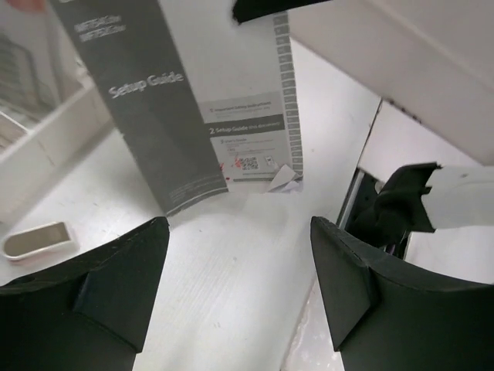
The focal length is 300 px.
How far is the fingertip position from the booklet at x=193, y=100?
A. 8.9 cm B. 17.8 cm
B
